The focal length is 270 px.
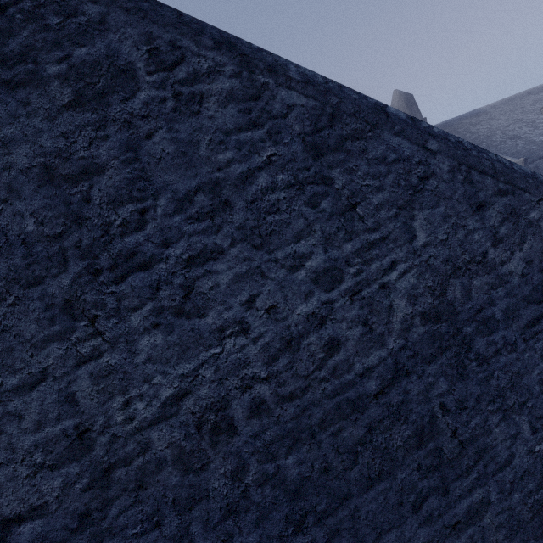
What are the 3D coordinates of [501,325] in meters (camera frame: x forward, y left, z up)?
(2.18, -1.85, -0.43)

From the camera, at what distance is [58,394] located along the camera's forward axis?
1589 millimetres

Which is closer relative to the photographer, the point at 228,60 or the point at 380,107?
the point at 228,60

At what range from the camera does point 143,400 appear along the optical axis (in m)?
1.67

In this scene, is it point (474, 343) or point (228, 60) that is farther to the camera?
point (474, 343)

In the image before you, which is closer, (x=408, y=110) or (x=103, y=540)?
(x=103, y=540)

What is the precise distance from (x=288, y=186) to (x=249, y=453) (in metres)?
1.82

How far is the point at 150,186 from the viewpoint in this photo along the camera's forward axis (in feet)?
5.77

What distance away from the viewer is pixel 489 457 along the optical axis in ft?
6.86

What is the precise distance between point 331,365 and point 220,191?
1.43 m

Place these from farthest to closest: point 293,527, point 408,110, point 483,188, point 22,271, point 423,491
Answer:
1. point 408,110
2. point 483,188
3. point 423,491
4. point 293,527
5. point 22,271

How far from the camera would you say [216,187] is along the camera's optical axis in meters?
1.83

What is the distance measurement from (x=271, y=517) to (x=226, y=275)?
1.62 metres

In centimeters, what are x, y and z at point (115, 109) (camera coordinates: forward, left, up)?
(175, 100, 104)

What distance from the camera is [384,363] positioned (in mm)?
1980

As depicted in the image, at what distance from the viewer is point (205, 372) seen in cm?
175

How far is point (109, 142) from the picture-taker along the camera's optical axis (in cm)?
173

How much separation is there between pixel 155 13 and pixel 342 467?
3.40 m

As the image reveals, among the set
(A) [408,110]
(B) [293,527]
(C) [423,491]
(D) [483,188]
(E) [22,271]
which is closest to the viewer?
(E) [22,271]

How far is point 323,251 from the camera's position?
1.94 m

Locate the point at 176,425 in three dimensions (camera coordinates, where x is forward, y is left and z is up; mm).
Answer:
(1703, 599, -966)

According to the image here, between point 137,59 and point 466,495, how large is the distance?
388cm

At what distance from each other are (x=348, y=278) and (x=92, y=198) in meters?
1.77
